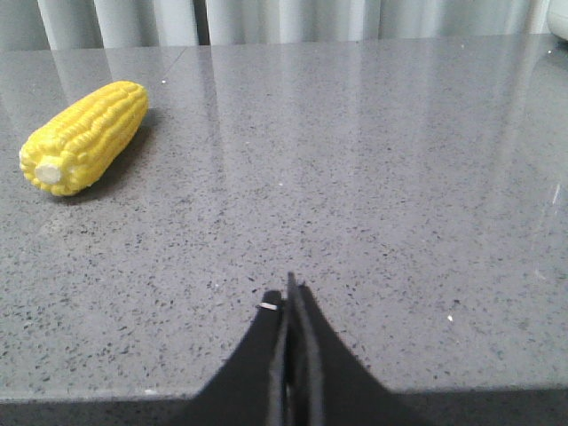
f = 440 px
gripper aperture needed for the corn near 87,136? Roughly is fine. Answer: 54 millimeters
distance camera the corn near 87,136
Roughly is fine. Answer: 288 millimeters
